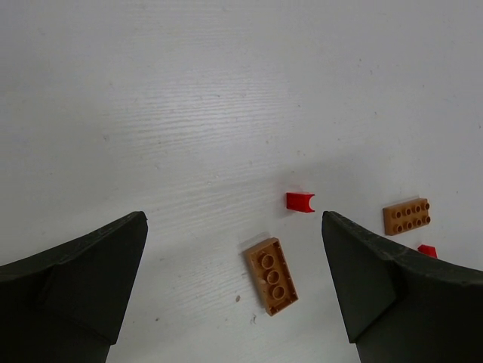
| the small red curved lego at (297,200) left-right offset | 2 inches right. |
| TCP to the small red curved lego at (297,200) along tool axis | 3 inches. |
